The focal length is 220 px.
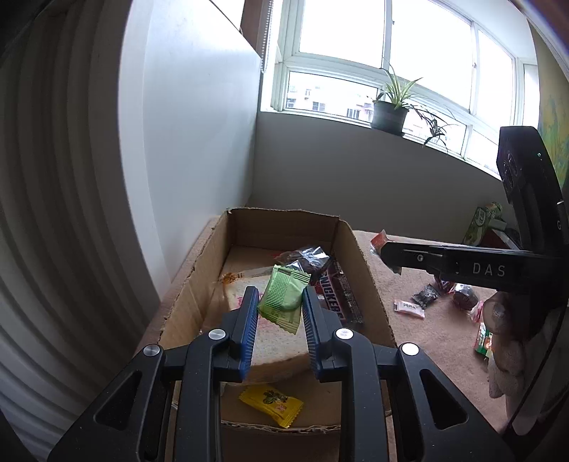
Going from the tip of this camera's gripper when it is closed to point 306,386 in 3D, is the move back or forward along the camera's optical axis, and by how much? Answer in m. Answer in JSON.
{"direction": "forward", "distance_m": 0.024}

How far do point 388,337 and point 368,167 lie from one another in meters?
0.737

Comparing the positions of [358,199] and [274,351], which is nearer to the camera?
[274,351]

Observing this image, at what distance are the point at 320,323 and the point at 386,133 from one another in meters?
0.809

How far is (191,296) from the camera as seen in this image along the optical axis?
17.8cm

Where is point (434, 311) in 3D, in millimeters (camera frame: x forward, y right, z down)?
(239, 216, 106)

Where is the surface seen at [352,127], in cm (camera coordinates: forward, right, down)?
(68.0, 25.6, -38.7)

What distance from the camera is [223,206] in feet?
1.585

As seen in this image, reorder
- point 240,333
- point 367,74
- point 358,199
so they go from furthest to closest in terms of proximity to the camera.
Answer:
point 367,74 > point 358,199 > point 240,333

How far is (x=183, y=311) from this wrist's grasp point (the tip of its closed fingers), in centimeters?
9.0

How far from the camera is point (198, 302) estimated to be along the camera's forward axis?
0.638ft

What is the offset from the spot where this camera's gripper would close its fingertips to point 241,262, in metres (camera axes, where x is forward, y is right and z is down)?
(0.158, -0.052, 0.001)

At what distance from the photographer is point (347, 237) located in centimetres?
27.6

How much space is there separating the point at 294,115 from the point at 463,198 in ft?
2.818

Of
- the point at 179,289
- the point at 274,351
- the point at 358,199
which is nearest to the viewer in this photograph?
the point at 274,351

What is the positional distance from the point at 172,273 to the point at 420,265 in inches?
10.71

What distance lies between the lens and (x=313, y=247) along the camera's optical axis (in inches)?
10.89

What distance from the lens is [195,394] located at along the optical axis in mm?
47

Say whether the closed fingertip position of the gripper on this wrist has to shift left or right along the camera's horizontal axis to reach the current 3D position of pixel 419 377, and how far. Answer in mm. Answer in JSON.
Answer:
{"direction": "right", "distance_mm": 45}

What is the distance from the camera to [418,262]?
12.9 centimetres

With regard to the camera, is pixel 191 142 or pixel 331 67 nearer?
pixel 191 142

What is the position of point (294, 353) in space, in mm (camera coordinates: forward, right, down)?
(150, 11, 89)

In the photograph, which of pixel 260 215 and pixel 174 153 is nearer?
pixel 174 153

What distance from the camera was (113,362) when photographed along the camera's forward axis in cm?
24.5

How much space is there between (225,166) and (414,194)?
0.760 m

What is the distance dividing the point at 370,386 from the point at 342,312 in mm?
151

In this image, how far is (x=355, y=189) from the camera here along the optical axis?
800mm
